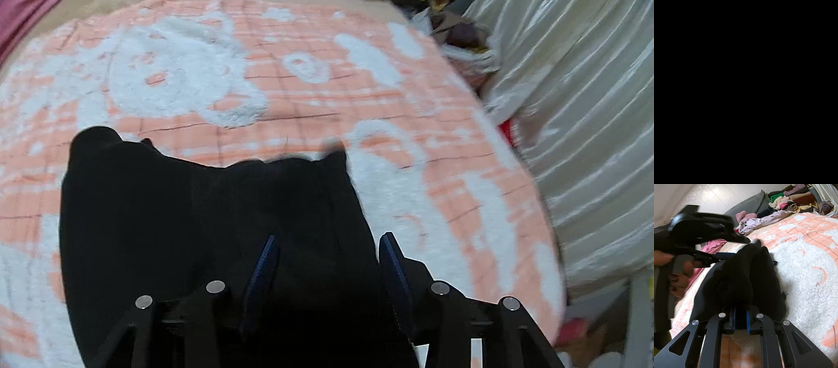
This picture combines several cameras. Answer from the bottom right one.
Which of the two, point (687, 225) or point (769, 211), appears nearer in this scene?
point (687, 225)

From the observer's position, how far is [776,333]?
0.063 m

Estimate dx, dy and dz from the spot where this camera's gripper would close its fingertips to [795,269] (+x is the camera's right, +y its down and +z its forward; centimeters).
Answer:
(10.8, -5.2, 3.1)

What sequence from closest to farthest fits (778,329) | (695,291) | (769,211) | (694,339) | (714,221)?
(694,339) → (778,329) → (714,221) → (695,291) → (769,211)

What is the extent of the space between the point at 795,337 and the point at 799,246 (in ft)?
0.747

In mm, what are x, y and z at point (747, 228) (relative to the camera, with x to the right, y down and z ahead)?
(23, -514, 836)

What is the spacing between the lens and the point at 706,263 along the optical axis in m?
0.183

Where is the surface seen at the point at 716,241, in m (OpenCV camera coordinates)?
(-0.469, -0.557, 1.273)

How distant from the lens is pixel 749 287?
4.22 inches

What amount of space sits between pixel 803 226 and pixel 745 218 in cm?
149.9

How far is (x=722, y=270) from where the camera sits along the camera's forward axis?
0.113 meters

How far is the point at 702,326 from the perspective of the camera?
0.063 meters

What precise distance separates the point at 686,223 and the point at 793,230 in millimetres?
379

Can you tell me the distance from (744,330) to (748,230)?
2.902ft

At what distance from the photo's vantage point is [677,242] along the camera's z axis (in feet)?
0.247

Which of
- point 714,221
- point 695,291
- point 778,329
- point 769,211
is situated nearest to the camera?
point 778,329

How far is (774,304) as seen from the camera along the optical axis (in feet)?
0.388

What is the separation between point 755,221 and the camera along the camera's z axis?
0.837 meters

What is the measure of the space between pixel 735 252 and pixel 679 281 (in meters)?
0.456

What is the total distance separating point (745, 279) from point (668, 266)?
0.104 m

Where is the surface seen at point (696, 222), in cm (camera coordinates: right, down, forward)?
(-5.9, -6.6, 7.9)

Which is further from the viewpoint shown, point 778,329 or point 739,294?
point 739,294

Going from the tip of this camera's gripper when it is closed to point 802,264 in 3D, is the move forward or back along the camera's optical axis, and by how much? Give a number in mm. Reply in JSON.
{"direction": "forward", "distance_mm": 26}

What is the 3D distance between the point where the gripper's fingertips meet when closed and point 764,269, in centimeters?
7.3

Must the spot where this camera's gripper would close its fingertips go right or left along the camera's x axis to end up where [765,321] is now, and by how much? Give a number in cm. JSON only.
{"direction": "right", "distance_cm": 2.4}

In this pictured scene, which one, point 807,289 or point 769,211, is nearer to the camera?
point 807,289

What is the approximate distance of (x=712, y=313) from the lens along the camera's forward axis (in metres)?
0.113
